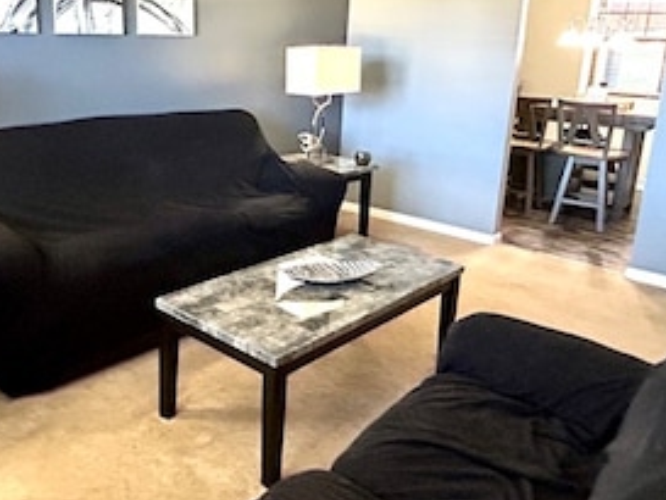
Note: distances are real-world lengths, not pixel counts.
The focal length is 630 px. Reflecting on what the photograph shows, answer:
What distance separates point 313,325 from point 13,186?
1.64 meters

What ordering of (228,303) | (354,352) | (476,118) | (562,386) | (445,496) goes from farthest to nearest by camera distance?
(476,118) → (354,352) → (228,303) → (562,386) → (445,496)

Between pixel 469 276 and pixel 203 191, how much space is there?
1666 mm

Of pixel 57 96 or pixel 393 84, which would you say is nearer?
pixel 57 96

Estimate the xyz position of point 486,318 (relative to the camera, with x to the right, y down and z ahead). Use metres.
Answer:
(0.43, 0.18, 1.91)

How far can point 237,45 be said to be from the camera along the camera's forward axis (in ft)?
13.3

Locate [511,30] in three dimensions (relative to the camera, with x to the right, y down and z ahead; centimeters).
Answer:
(113, -146, 419)

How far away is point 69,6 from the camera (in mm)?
2980

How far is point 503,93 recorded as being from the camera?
171 inches

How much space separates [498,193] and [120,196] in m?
2.65

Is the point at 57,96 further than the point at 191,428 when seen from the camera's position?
Yes

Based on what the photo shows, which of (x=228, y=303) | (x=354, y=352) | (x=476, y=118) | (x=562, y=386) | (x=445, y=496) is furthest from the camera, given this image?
(x=476, y=118)

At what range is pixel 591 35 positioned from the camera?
6.31 m

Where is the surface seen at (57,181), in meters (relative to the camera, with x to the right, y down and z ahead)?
(-1.35, -0.34, 2.89)

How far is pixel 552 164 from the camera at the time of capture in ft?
18.1

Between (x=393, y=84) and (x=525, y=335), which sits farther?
(x=393, y=84)

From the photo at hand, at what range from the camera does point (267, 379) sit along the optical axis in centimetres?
185

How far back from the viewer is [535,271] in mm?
4121

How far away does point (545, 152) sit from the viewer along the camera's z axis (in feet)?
17.4

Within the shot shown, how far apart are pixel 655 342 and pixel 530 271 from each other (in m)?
0.96

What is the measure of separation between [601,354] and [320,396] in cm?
109

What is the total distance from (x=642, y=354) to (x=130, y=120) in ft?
9.09

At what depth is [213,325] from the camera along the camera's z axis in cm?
195
